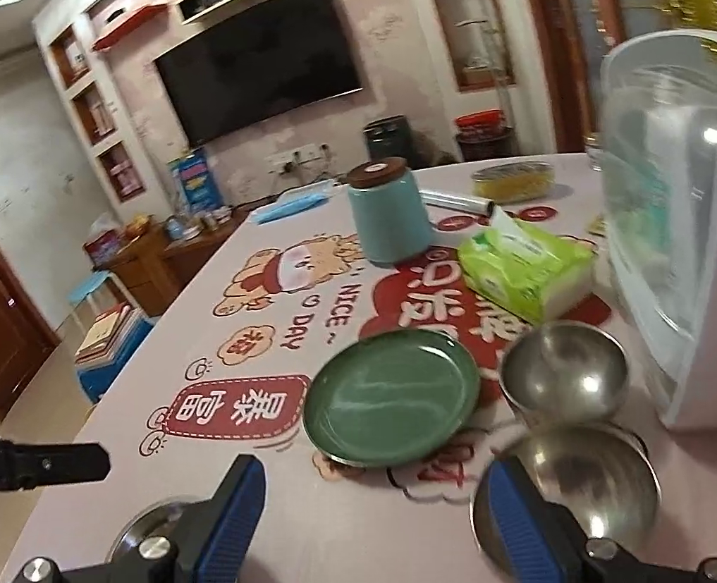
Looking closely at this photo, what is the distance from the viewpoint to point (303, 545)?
0.307 m

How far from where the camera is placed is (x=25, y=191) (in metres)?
2.763

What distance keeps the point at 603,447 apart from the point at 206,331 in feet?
1.904

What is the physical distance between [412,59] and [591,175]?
4.854 feet

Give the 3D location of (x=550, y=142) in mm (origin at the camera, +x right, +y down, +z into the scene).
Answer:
(876, -723, 1792)

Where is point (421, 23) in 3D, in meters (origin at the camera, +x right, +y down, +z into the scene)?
(0.268, -1.237, 1.683)

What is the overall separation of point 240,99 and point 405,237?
6.362 feet

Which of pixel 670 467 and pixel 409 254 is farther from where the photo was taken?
pixel 409 254

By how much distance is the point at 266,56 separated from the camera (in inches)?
77.12

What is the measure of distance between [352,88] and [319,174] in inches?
21.04

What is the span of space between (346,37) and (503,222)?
1850 mm

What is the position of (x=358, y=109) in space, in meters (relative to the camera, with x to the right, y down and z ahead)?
(-0.007, -0.939, 2.082)

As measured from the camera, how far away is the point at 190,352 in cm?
61.8

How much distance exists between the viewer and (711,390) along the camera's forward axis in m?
0.221

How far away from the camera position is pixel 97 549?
351 millimetres

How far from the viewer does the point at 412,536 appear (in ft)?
0.945

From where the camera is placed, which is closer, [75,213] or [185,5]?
[185,5]

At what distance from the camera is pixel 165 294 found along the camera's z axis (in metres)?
2.447

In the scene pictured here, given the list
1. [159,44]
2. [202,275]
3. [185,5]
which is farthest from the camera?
[159,44]

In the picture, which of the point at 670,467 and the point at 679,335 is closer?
the point at 679,335

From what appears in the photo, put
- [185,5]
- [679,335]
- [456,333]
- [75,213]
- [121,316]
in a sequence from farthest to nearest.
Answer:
[75,213], [185,5], [121,316], [456,333], [679,335]

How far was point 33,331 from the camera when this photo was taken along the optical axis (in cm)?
283.1

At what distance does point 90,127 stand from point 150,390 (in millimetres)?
2626
